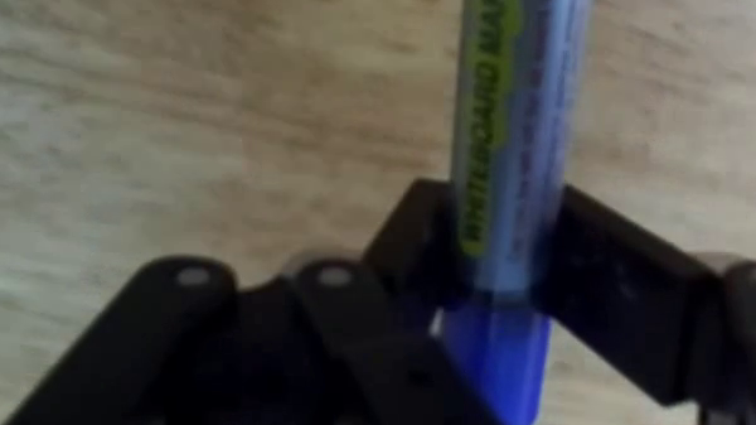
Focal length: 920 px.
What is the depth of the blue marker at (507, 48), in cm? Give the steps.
True size ~ 1.7 cm
Edges: (459, 43), (581, 57)
Size in the image = sqrt((581 - 459)**2 + (57 - 43)**2) = 123 px
Distance = focal length * true size / size in the image = 920 * 1.7 / 123 = 12.7 cm
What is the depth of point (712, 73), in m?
0.192
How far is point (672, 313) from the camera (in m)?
0.122
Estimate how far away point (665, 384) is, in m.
0.100
